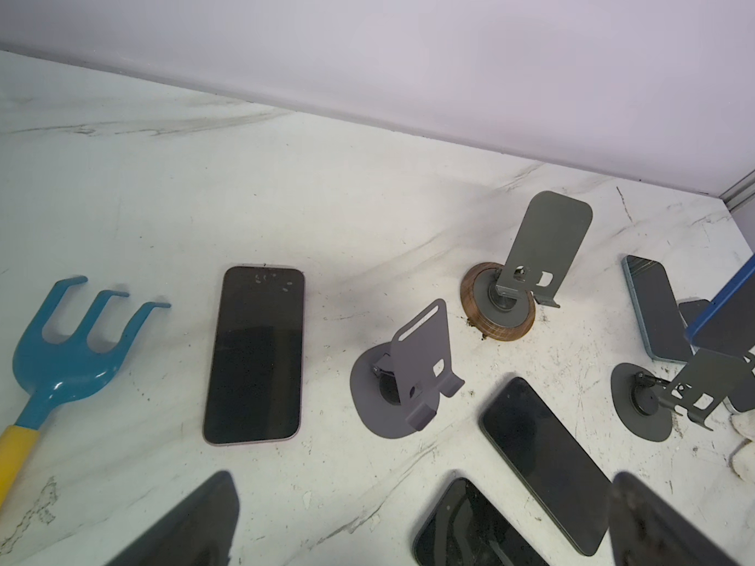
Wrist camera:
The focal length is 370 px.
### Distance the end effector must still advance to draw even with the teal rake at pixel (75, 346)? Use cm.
15.8 centimeters.

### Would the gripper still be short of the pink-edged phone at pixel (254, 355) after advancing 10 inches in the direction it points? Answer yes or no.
No.

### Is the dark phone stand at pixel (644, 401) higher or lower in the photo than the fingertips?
Higher.

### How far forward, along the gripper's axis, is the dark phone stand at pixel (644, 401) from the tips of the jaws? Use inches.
10.2 inches.

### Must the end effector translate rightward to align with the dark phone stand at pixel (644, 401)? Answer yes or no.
Yes.

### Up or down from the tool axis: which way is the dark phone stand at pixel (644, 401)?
Down.

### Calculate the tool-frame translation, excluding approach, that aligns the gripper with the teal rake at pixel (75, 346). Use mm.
256 millimeters left, 71 millimeters down.

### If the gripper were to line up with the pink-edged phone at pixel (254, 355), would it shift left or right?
Left.

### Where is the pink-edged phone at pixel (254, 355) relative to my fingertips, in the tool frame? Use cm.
14.8 centimeters left, 10.6 centimeters down, 19.4 centimeters forward.

